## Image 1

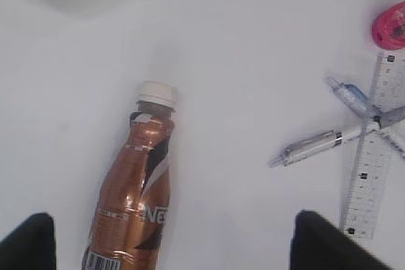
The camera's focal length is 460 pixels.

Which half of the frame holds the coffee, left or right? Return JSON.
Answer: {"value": "left"}
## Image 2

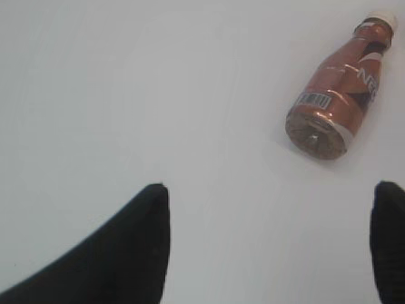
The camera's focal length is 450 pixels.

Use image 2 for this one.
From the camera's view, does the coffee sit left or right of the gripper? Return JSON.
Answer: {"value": "right"}
